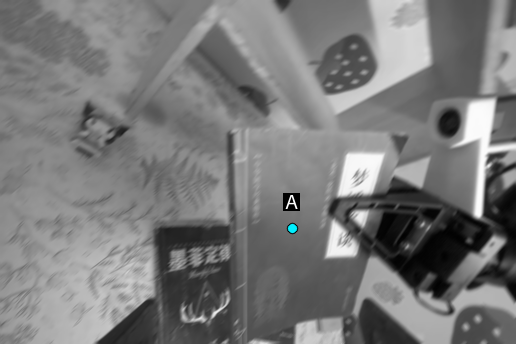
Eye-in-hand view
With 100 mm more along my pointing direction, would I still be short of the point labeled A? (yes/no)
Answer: No
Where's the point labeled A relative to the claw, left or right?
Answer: Right
